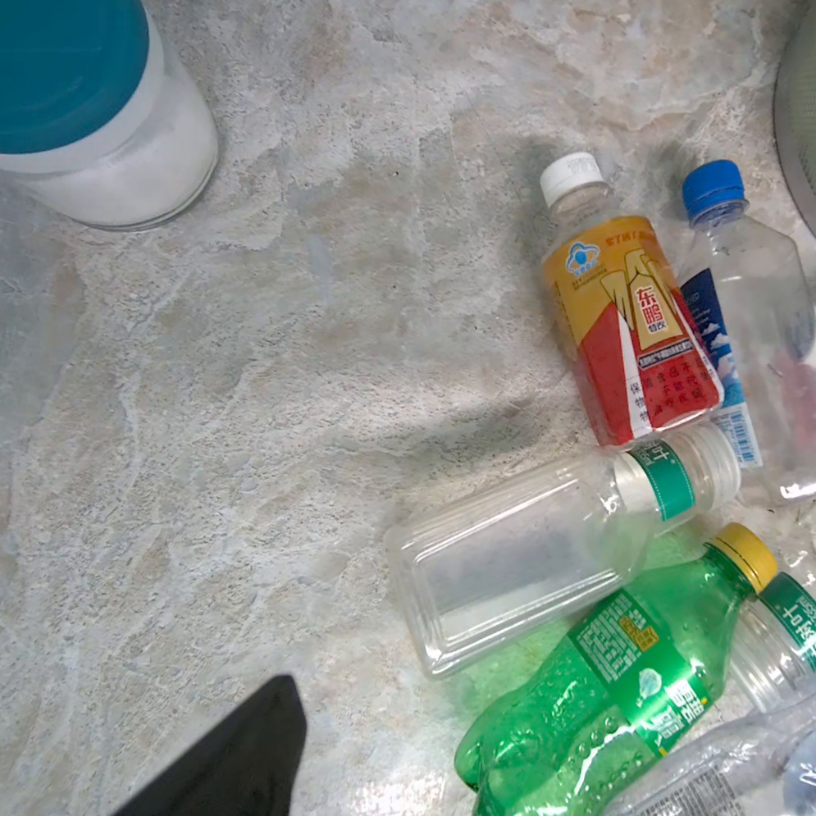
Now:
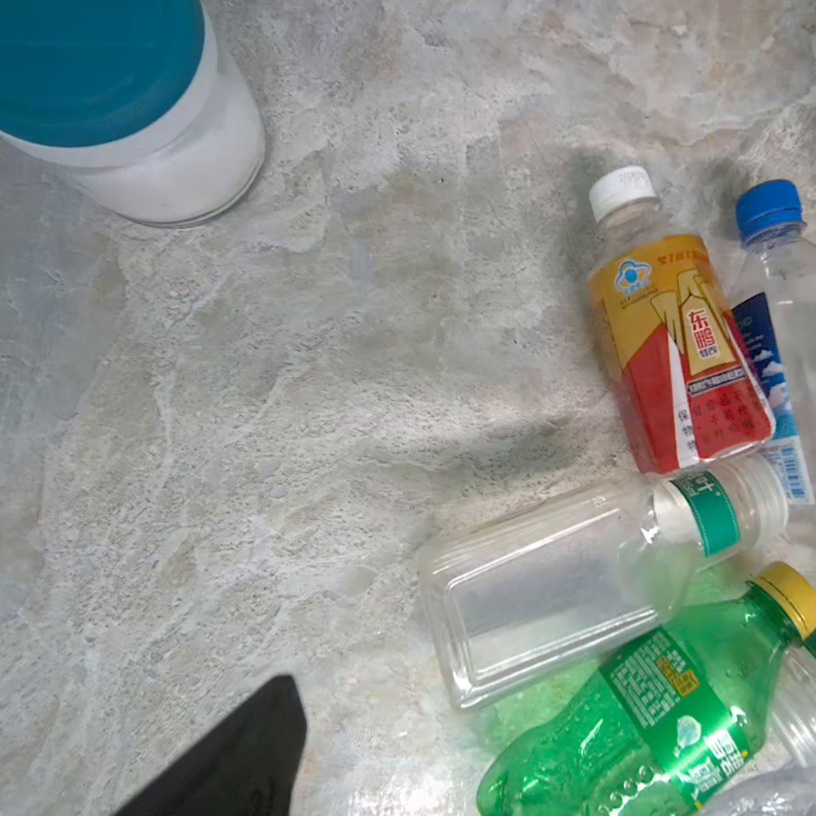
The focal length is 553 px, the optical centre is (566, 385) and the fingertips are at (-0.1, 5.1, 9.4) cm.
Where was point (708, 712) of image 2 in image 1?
[669, 664]
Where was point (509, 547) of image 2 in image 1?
[475, 521]
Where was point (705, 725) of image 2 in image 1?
[665, 676]
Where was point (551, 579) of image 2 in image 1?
[519, 552]
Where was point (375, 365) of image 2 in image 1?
[338, 356]
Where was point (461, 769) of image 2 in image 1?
[440, 739]
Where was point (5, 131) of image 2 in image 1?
out of view
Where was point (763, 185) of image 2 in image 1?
[706, 166]
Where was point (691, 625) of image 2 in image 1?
[652, 586]
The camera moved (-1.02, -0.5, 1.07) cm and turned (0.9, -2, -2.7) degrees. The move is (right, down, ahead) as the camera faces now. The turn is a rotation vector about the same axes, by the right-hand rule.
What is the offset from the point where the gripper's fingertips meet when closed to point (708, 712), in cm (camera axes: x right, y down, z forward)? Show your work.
Same point in image 1: (669, 664)
Lens distortion: small
With the camera's turn undone = (669, 664) rotated by (-0.9, 2, 2.7) degrees = (676, 682)
Parallax in x = 676 - 708 = -32 px
Pixels from centre = 676 - 566 = 110 px
Depth = (focal length * move right - pixels from centre * move ahead) / parallax = (553 * (-1.02) - 110 * 1.07) / (-32) = (-564.06 - 117.7) / (-32) = -681.76 / (-32) = 21.3 cm
Right of the camera ~ 5.5 cm
Down from the camera ~ 11.7 cm
From the fingertips = (right, down, depth) - fingertips = (5.5, 11.7, 21.3) - (-0.1, 5.1, 9.4) = (5.6, 6.6, 11.9) cm
Between the fingers? no
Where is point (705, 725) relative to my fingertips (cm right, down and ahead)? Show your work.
Same point in image 1: (665, 676)
Lens distortion: small
With the camera's turn undone = (665, 676) rotated by (-0.9, 2, 2.7) degrees = (672, 694)
Parallax in x = 672 - 705 = -33 px
Pixels from centre = 672 - 566 = 106 px
Depth = (focal length * move right - pixels from centre * move ahead) / parallax = (553 * (-1.02) - 106 * 1.07) / (-33) = (-564.06 - 113.42) / (-33) = -677.48 / (-33) = 20.5 cm
Right of the camera ~ 5.2 cm
Down from the camera ~ 11.7 cm
From the fingertips = (right, down, depth) - fingertips = (5.2, 11.7, 20.5) - (-0.1, 5.1, 9.4) = (5.3, 6.6, 11.1) cm
Between the fingers? no
